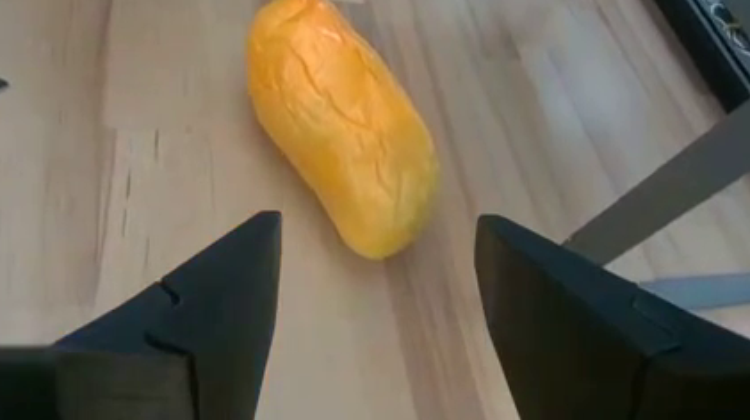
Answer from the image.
Estimate depth: the oblong yellow-orange fruit.
Answer:
The camera is 0.217 metres from the oblong yellow-orange fruit.
Compute the real length of the oblong yellow-orange fruit.
Answer:
close to 0.112 metres
Quick check: width of the oblong yellow-orange fruit?
Answer:
0.054 metres wide.
